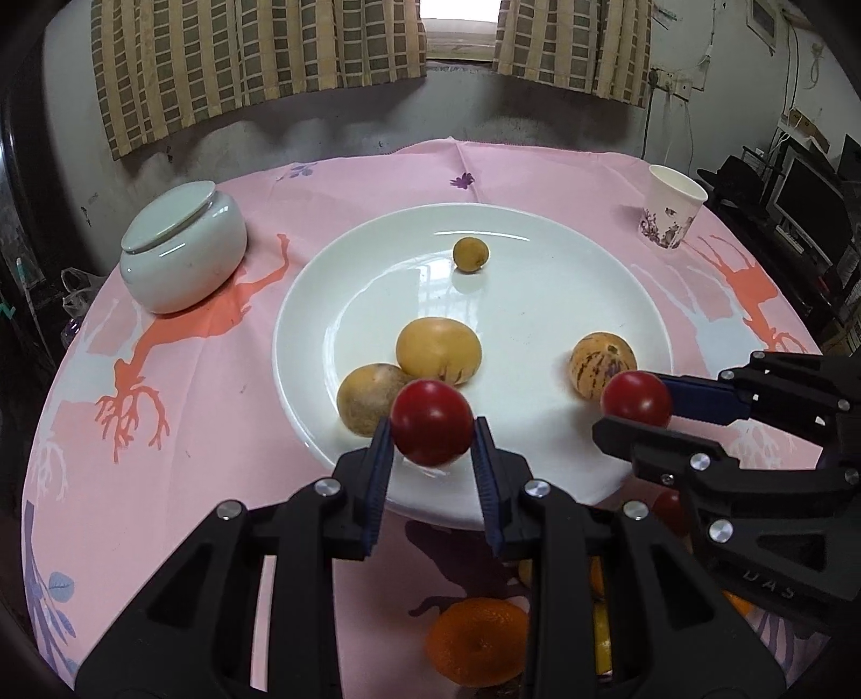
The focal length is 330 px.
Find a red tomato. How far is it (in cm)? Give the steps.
Location: (432, 422)
Edges: (431, 379), (431, 468)
Apparent span = 468 − 379 = 89 px
Physical span ≈ 3.1 cm
Distance = focal length × physical span / apparent span = 330 × 3.1 / 89 = 11.5 cm
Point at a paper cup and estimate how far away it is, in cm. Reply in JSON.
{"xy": [670, 215], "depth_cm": 25.5}
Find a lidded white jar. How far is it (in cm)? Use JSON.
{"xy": [181, 256], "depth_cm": 20.7}
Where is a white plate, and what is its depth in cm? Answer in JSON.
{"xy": [592, 258], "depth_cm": 24.3}
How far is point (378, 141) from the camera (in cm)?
77.9
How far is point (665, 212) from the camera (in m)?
0.256
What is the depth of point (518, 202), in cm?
32.6
